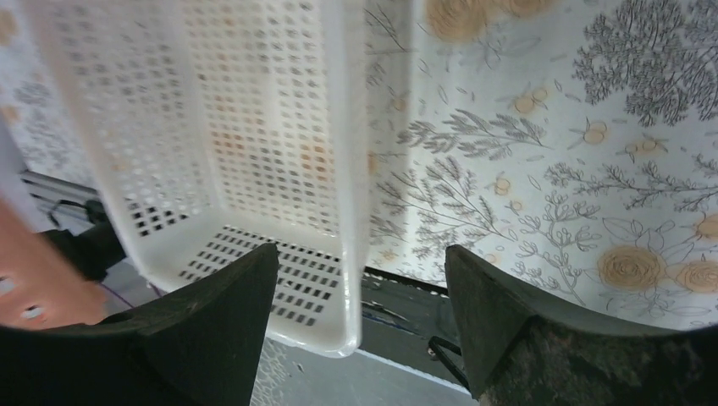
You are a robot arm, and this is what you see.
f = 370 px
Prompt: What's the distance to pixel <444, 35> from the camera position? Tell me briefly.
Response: Depth: 24.5 cm.

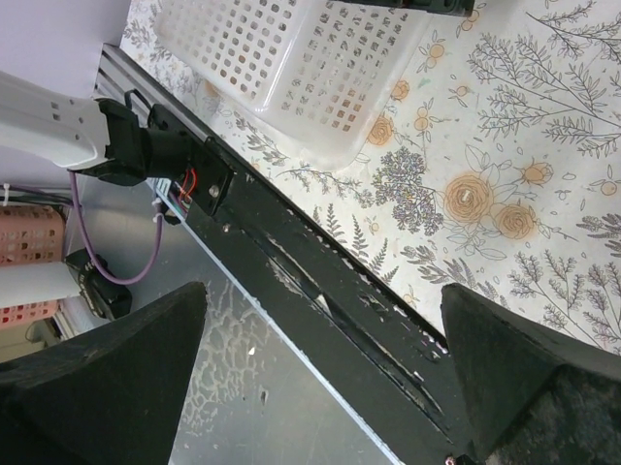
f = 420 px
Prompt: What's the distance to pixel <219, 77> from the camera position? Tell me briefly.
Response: Depth: 37.2 cm.

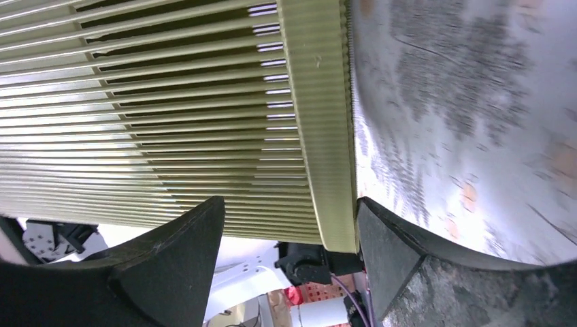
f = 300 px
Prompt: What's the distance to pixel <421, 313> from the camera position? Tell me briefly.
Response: Depth: 7.5 cm.

